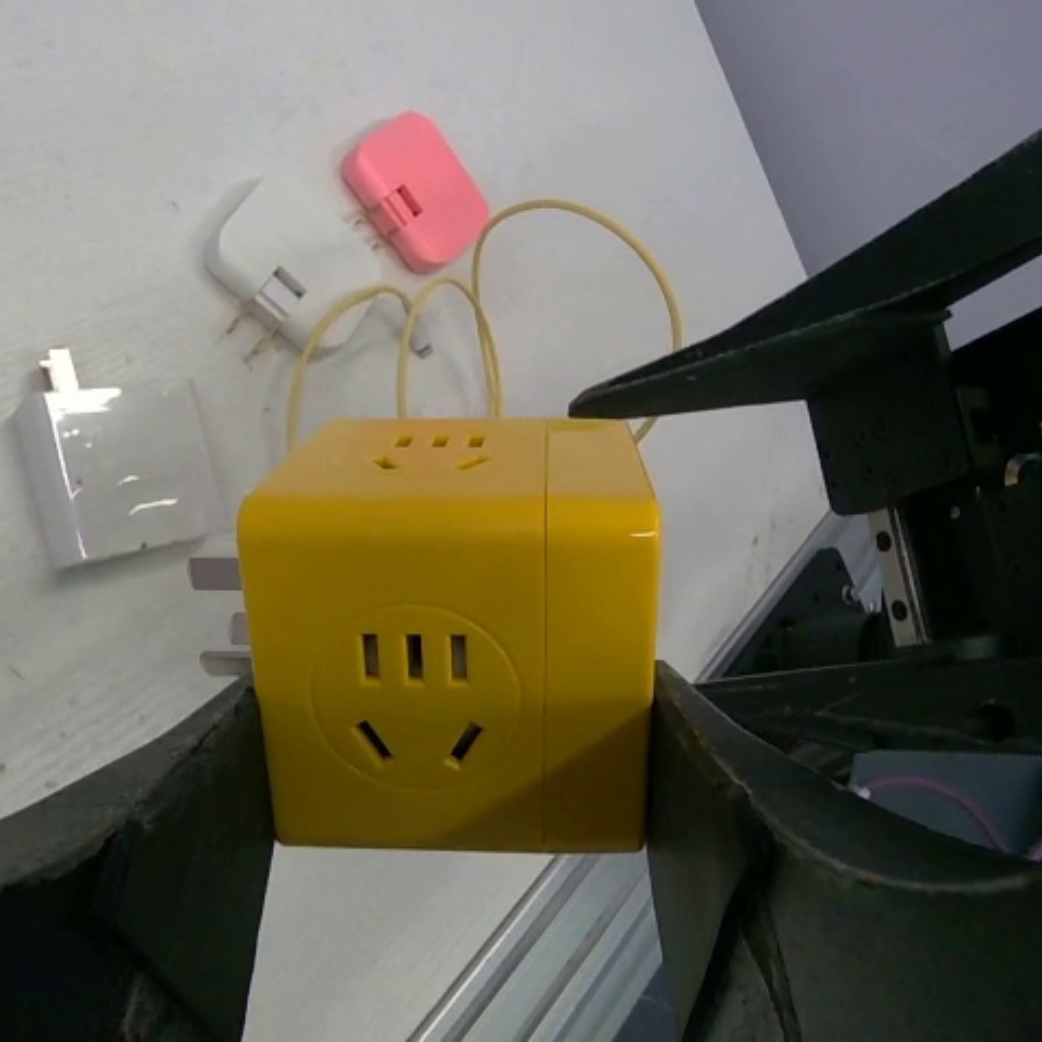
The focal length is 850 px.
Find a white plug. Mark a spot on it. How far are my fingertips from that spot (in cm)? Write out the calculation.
Where the fingertips would meet: pixel (466, 668), depth ~ 14.8 cm
White plug: pixel (289, 255), depth ~ 34.2 cm
Ahead = object depth - fingertip depth = 34.2 - 14.8 = 19.4 cm
Right of the fingertips ~ -8.2 cm
Down from the fingertips ~ -13.5 cm
Straight-line distance = sqrt(ahead**2 + right**2 + down**2) = sqrt(19.4**2 + (-8.2)**2 + (-13.5)**2) = 25.0 cm
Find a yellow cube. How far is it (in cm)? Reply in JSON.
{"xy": [448, 574], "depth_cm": 11.4}
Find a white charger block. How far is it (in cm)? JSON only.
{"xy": [116, 456], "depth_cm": 27.4}
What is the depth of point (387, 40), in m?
0.411
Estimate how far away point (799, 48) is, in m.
0.629
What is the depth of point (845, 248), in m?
0.684
